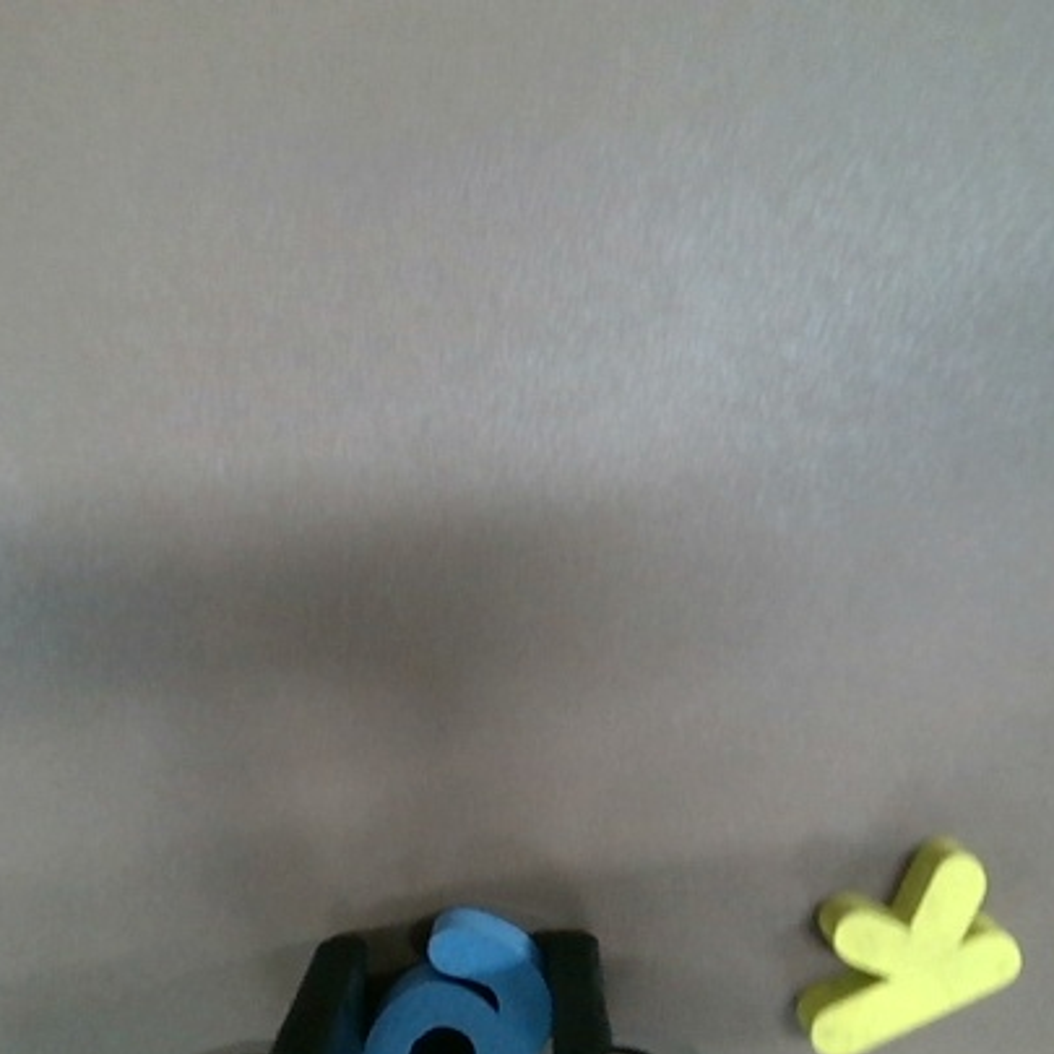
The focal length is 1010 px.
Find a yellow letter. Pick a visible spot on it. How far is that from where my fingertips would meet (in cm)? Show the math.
Where the fingertips would meet: pixel (454, 995), depth ~ 16.4 cm
Yellow letter: pixel (912, 951), depth ~ 14.8 cm
Forward = object depth - fingertip depth = 14.8 - 16.4 = -1.6 cm
Right of the fingertips ~ 6.9 cm
Down from the fingertips ~ -1.2 cm
Straight-line distance = sqrt(forward**2 + right**2 + down**2) = sqrt((-1.6)**2 + 6.9**2 + (-1.2)**2) = 7.2 cm
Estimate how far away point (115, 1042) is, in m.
0.157
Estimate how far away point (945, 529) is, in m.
0.146
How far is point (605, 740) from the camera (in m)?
0.150
